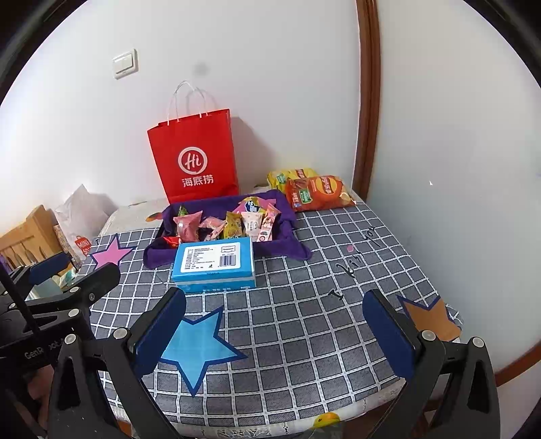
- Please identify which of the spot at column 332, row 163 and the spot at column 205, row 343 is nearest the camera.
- the spot at column 205, row 343
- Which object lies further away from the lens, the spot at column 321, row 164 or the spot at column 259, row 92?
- the spot at column 321, row 164
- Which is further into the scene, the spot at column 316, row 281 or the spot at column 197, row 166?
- the spot at column 197, row 166
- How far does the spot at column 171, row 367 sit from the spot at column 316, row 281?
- about 0.312 meters
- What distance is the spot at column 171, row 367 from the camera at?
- about 0.252 meters
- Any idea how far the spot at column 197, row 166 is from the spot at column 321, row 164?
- about 0.446 meters
